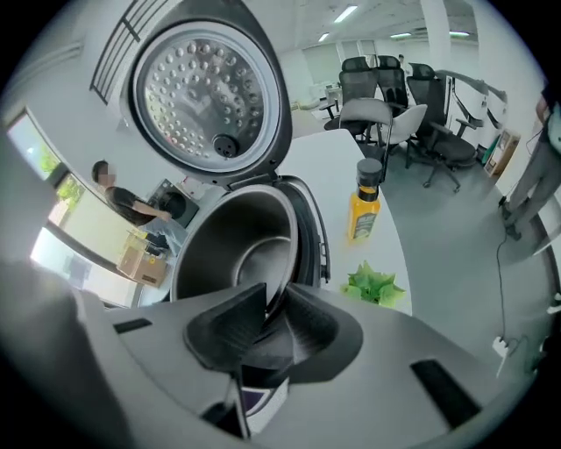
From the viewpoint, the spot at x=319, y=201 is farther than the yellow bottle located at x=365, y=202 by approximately 22.6 cm.
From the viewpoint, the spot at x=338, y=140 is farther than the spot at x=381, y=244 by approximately 29.6 cm.
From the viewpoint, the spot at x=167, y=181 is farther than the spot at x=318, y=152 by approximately 128.3 cm.
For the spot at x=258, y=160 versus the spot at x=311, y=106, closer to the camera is the spot at x=258, y=160.
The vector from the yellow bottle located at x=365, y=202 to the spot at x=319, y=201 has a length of 22.8 cm.
